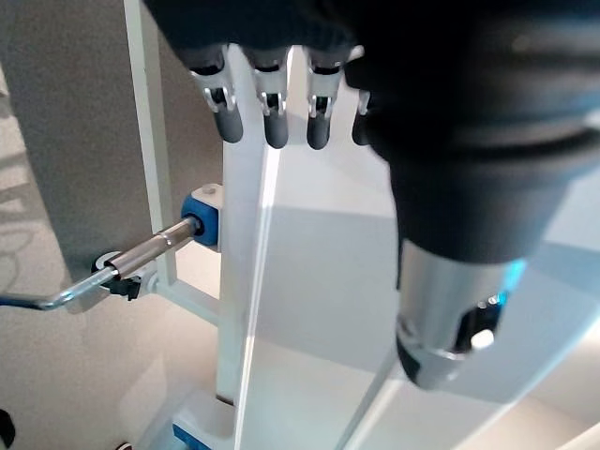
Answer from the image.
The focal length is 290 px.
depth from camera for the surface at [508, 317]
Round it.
7 inches
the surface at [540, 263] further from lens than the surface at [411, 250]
yep
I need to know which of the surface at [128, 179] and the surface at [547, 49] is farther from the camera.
the surface at [128, 179]
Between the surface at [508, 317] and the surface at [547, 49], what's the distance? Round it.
7 inches
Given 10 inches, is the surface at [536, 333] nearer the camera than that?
yep
